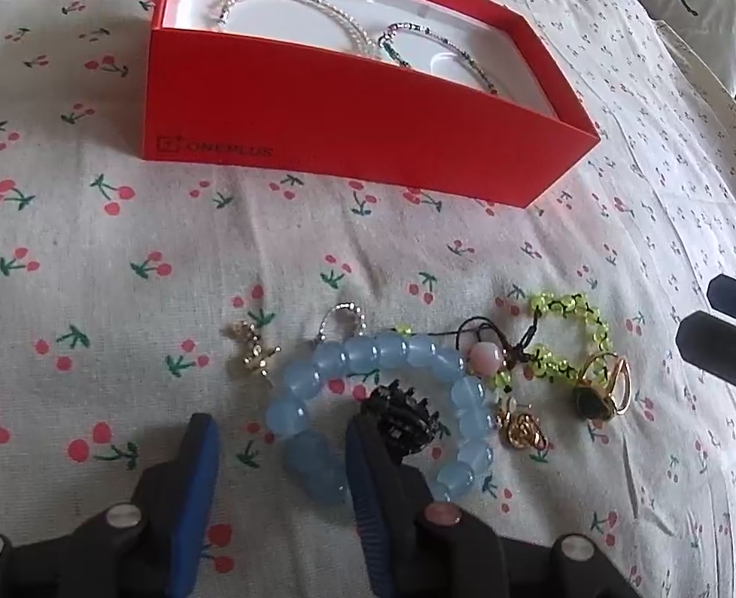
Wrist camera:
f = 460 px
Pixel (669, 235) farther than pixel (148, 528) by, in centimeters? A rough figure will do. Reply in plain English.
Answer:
I'd say 20 centimetres.
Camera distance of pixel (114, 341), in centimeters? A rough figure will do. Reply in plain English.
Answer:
Roughly 11 centimetres.
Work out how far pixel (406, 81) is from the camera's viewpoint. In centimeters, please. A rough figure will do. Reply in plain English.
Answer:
Maybe 14 centimetres.
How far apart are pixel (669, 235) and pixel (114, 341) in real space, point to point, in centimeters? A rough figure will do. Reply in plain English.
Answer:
Estimated: 33 centimetres.
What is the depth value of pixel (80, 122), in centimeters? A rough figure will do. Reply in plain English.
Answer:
13 centimetres.
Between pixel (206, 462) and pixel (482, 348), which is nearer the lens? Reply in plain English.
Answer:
It's pixel (206, 462).
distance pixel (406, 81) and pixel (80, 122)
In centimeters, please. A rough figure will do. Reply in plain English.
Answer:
About 11 centimetres, straight-line.
